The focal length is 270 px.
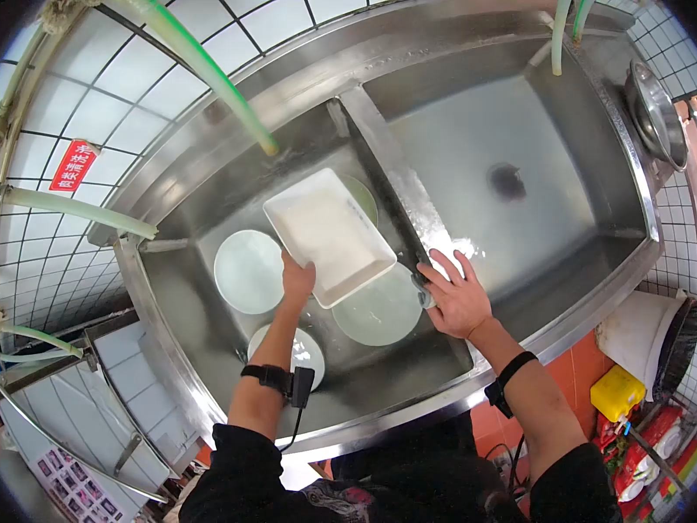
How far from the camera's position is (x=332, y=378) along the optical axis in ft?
2.38

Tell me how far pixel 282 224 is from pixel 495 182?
0.61m

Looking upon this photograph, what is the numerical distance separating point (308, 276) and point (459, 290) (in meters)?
0.29

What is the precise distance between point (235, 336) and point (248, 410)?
1.522 feet

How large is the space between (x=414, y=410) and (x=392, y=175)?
1.507 ft

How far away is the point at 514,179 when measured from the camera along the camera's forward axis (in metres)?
0.65

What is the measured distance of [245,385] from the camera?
0.35 m

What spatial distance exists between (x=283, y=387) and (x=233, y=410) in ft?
0.29

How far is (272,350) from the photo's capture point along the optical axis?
1.331 feet

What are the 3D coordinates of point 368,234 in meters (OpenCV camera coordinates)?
(0.046, -0.065, 0.634)

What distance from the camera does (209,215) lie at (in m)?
0.72

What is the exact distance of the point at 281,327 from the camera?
43.8 centimetres

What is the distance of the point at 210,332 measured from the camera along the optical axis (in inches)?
28.68

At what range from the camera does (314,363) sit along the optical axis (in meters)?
0.74

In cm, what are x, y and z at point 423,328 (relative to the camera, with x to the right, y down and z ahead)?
(19.8, 17.7, 67.9)

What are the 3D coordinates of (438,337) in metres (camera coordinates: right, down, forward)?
(0.236, 0.200, 0.657)

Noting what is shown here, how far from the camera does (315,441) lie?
19.89 inches
